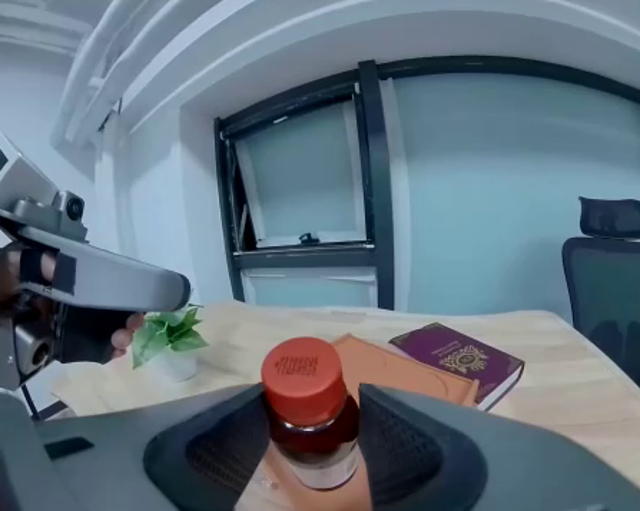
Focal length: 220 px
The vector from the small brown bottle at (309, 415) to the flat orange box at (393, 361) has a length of 0.28 meters.
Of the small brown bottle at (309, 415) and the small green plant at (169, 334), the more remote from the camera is the small green plant.
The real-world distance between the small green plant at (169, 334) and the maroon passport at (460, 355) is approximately 0.56 meters.
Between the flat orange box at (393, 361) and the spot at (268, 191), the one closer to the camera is the flat orange box at (393, 361).
